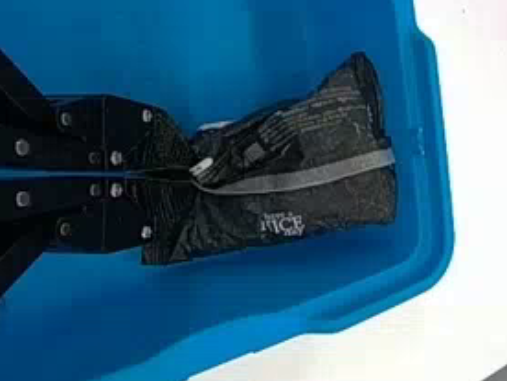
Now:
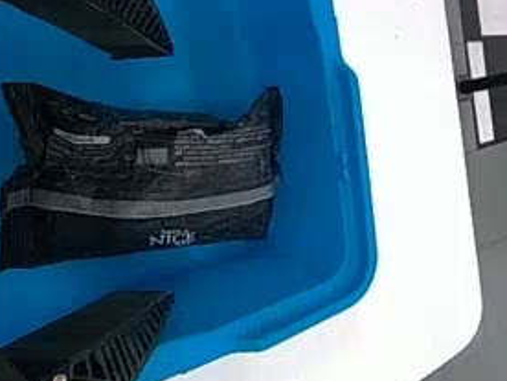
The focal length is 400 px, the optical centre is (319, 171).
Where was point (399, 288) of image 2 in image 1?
[464, 278]
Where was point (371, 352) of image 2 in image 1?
[435, 345]
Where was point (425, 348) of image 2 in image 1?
[491, 344]
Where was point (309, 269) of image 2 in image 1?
[379, 251]
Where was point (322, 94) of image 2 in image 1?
[395, 65]
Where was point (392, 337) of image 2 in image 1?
[456, 331]
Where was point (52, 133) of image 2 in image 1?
moved
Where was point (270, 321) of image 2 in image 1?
[343, 302]
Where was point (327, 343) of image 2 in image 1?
[390, 333]
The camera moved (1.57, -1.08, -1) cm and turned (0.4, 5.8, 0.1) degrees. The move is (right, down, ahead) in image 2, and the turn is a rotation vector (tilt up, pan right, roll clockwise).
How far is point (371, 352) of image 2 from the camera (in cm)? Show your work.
In image 1: (435, 345)
Lens distortion: small
With the camera's turn undone = (435, 345) rotated by (-0.4, -5.8, -0.1) degrees = (393, 344)
Parallax in x = 393 − 371 = 22 px
Pixels from centre = 393 − 319 = 74 px
Depth = (focal length × move right − pixels from centre × move ahead) / parallax = (400 × 1.57 − 74 × (-1)) / 22 = (628 − (-74)) / 22 = 702 / 22 = 31.9 cm
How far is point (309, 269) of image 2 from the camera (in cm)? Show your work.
In image 1: (379, 251)
Lens distortion: small
With the camera's turn undone = (379, 251) rotated by (-0.4, -5.8, -0.1) degrees = (338, 253)
Parallax in x = 338 − 309 = 29 px
Pixels from centre = 338 − 319 = 19 px
Depth = (focal length × move right − pixels from centre × move ahead) / parallax = (400 × 1.57 − 19 × (-1)) / 29 = (628 − (-19)) / 29 = 647 / 29 = 22.3 cm
